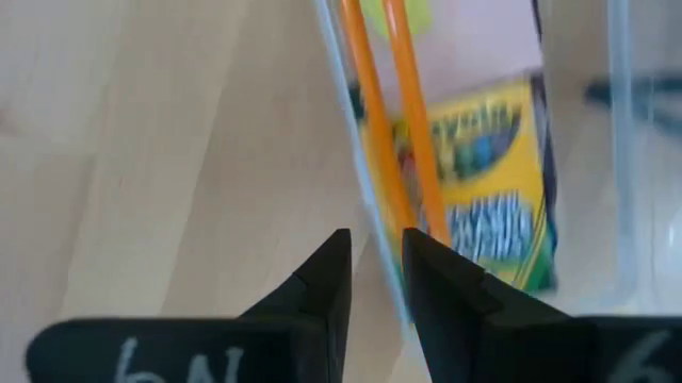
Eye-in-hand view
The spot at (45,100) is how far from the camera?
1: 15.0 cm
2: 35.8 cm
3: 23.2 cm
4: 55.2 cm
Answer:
1: 15.0 cm
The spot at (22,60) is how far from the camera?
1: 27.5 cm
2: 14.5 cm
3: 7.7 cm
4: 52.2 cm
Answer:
2: 14.5 cm
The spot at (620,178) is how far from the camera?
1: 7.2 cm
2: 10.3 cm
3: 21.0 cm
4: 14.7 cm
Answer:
3: 21.0 cm
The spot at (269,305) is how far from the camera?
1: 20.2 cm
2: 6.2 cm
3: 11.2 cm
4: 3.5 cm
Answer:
2: 6.2 cm
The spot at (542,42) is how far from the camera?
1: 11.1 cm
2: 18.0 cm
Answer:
2: 18.0 cm
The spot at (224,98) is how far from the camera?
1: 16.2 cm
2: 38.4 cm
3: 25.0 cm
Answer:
1: 16.2 cm
